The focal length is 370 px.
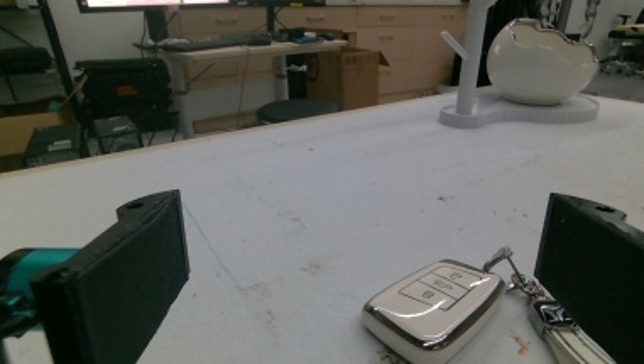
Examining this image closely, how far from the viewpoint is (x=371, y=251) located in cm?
22.5

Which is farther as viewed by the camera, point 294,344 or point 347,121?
point 347,121

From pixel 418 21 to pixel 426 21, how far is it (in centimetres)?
9.0

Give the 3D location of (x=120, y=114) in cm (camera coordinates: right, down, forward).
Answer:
(-123.2, -41.4, 225.1)

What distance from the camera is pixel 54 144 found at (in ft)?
4.189

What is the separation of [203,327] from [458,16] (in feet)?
11.250

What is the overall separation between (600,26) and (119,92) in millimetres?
4106

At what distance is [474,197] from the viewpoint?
28.7 cm

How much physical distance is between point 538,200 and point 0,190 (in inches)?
17.30

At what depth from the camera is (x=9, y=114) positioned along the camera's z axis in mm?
1805

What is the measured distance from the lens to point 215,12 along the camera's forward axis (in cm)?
224.8

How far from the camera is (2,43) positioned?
230.5 centimetres

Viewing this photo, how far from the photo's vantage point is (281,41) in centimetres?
158.4

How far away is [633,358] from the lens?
2.65 inches

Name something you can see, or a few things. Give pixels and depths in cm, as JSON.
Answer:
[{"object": "glossy silver-and-white car key fob", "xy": [433, 308], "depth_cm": 15.9}]

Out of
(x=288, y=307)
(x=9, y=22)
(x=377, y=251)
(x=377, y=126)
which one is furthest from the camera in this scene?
(x=9, y=22)

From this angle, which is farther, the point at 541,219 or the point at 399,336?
the point at 541,219

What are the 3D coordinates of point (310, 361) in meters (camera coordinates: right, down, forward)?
(-0.005, 0.076, 0.155)
